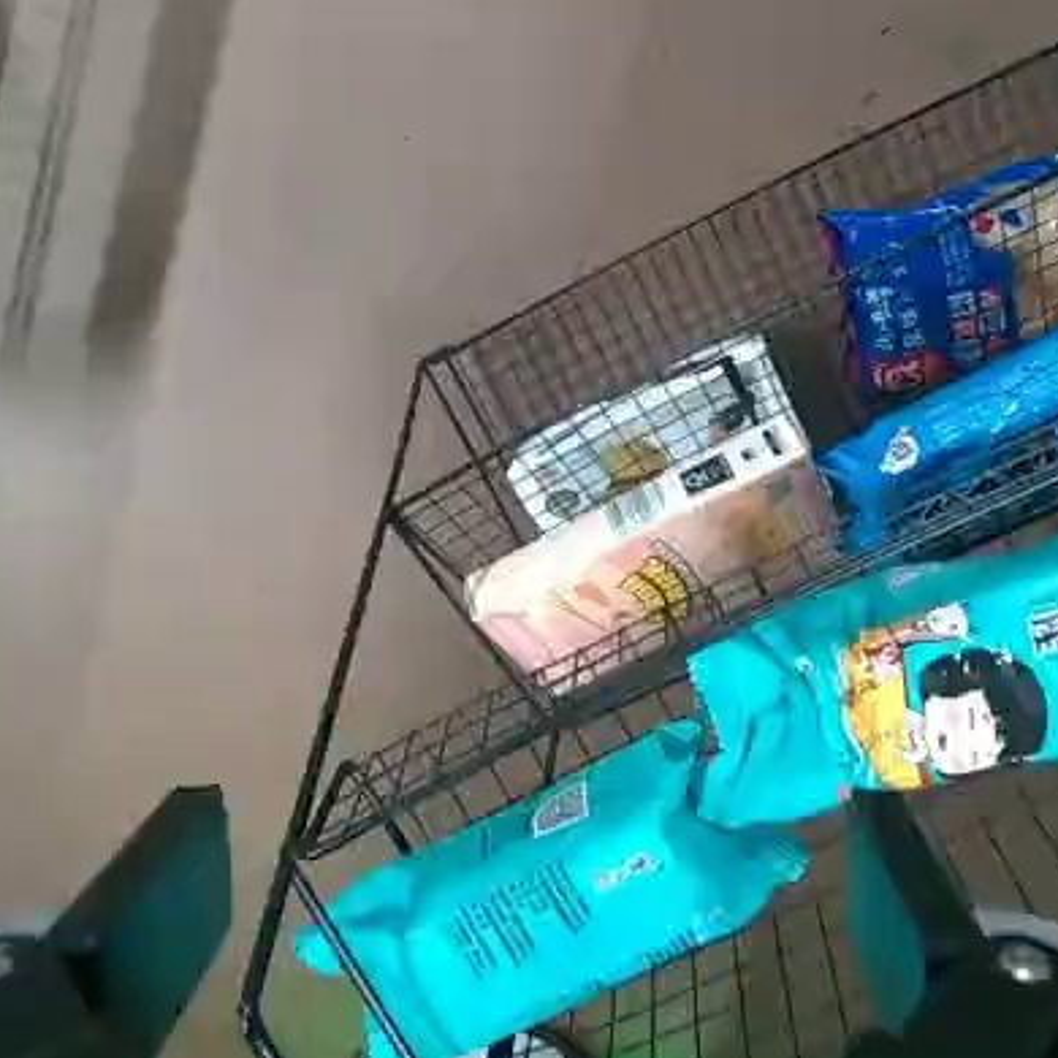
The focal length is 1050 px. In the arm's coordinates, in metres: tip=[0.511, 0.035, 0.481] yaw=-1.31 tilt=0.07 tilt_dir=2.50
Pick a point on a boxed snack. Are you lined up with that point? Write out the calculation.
Boxed snack: pixel (644, 508)
Spot straight below the gripper: (631, 408)
Error right in the image ≈ 0.009 m
Error up in the image ≈ -0.021 m
Image right, in the arm's axes = (cos(yaw), sin(yaw)) = (cos(-1.31), sin(-1.31)) = (0.258, -0.966)
Image up, in the arm's axes = (-sin(yaw), cos(yaw)) = (0.966, 0.258)
Move = error right × image right + error up × image up = 0.009 × (0.258, -0.966) + (-0.021) × (0.966, 0.258) = (-0.018, -0.014) m
Goal = tip + move = (0.511, 0.035) + (-0.018, -0.014) = (0.493, 0.021) m
Length of the move = √((-0.018)² + (-0.014)²) = 0.023 m
Lined up (within 0.02 m)? 0.023 ≥ 0.02, so no
